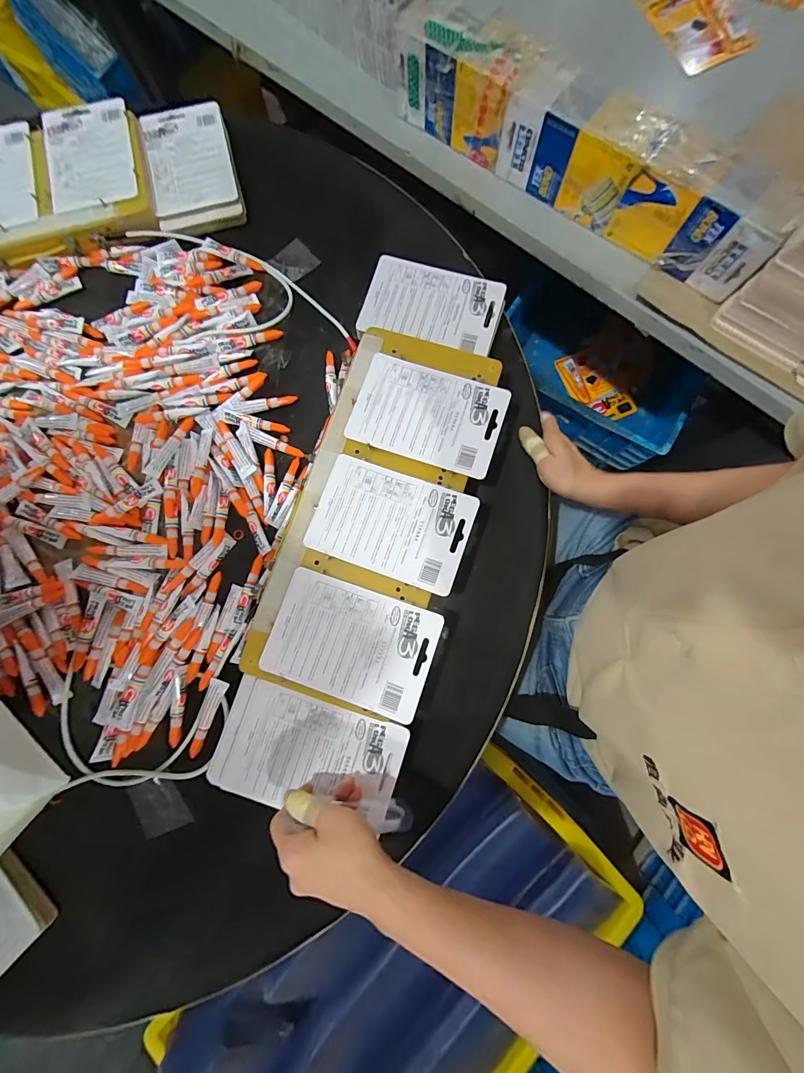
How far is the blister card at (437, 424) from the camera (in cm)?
43.1
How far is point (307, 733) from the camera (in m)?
0.373
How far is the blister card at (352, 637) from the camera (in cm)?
38.8
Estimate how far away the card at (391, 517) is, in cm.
40.9
